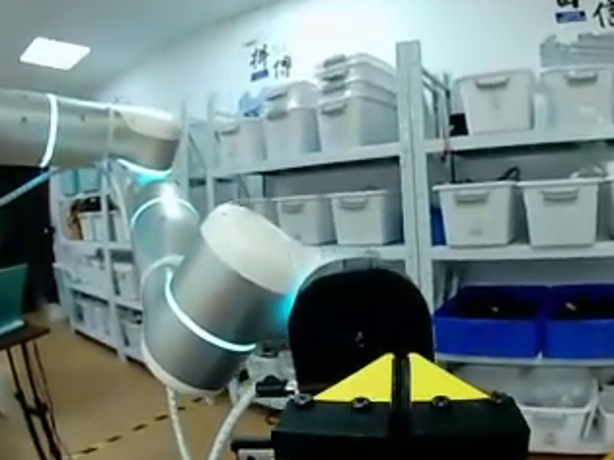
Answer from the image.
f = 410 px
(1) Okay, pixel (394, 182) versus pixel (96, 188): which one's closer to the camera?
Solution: pixel (394, 182)
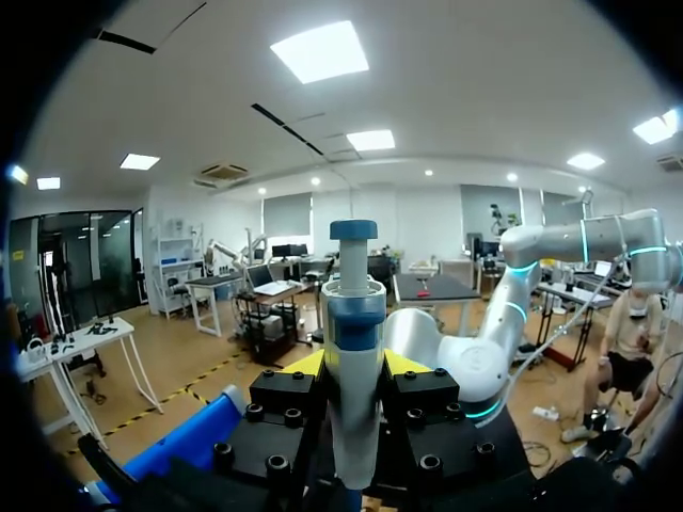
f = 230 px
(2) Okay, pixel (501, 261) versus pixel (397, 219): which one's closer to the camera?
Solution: pixel (501, 261)
